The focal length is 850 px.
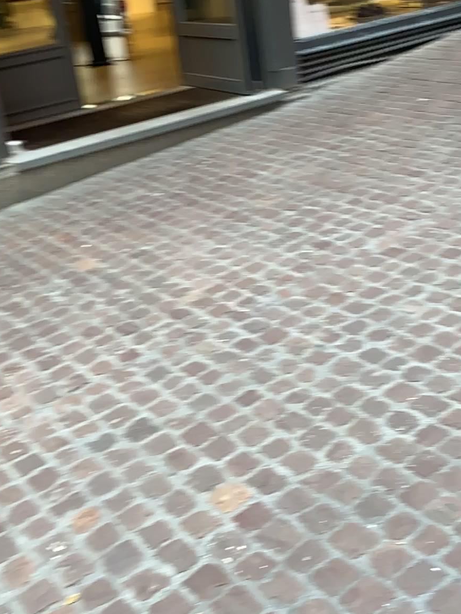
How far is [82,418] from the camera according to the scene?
9.31 ft

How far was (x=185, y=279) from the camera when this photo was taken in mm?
3697

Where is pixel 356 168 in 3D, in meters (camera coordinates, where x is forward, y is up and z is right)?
(4.55, 0.75, 0.68)

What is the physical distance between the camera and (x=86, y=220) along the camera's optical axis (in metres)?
4.64

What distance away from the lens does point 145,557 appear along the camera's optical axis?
2168 mm

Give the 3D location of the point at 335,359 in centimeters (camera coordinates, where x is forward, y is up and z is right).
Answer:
(285, -18, 36)

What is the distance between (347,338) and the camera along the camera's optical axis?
9.70ft

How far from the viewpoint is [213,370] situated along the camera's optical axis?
9.68 feet

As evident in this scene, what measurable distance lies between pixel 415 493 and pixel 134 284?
1.92 metres

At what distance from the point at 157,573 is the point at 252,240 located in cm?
211

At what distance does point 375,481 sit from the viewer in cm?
225

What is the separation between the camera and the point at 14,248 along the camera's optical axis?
14.7 feet

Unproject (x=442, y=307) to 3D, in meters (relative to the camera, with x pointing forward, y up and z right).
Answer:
(3.02, 0.00, 0.77)

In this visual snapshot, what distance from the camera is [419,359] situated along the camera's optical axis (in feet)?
8.99
